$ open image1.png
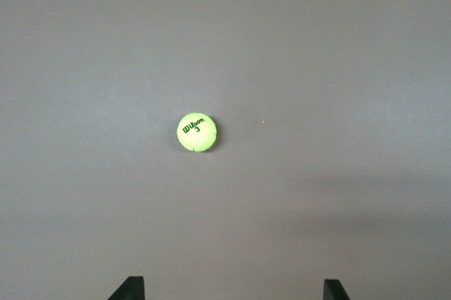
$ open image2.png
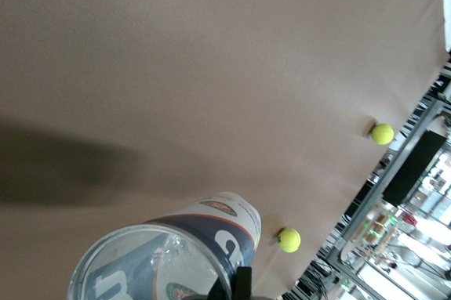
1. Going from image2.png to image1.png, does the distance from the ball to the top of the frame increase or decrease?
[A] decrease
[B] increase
[A] decrease
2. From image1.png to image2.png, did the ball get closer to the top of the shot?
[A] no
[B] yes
[A] no
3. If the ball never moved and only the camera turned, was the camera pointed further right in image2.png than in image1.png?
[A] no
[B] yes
[A] no
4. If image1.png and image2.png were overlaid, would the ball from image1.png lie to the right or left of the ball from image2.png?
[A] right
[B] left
[B] left
